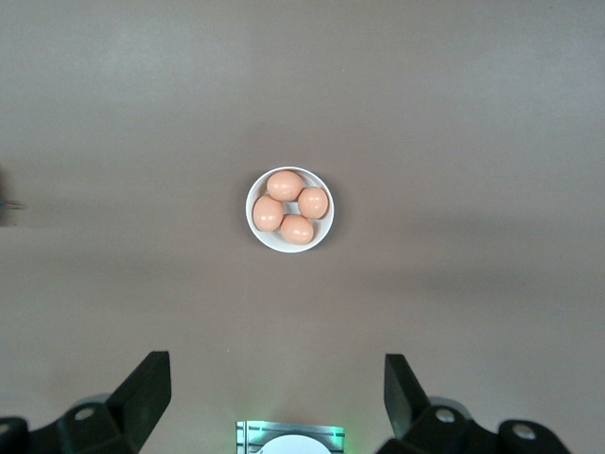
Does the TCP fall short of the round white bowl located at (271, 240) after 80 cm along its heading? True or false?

false

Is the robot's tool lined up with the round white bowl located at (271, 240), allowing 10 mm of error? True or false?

false

